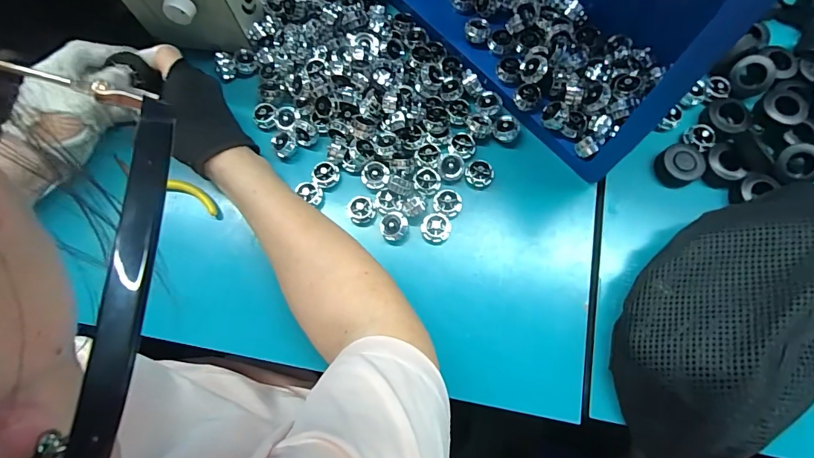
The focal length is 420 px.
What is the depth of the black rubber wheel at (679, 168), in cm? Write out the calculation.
Edges: (653, 165), (706, 165)
True span: about 4.9 cm
Span in the image = 706 - 653 = 53 px
Depth = focal length * true span / span in the image = 420 * 4.9 / 53 = 38.8 cm
